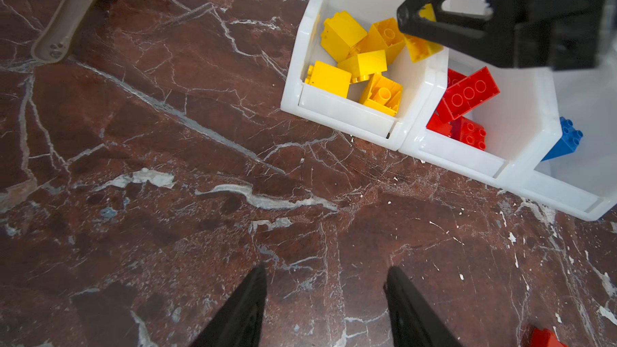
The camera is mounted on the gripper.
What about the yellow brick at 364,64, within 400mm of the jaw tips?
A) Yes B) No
A
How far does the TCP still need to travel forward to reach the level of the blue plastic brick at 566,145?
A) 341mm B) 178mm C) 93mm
B
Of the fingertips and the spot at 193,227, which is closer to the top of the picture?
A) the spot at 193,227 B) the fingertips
A
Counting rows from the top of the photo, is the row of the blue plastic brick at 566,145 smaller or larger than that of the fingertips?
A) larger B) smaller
B
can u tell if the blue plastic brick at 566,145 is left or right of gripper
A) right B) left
A
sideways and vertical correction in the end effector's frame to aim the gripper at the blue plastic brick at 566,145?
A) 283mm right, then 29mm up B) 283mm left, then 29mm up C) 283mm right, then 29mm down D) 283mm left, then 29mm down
C
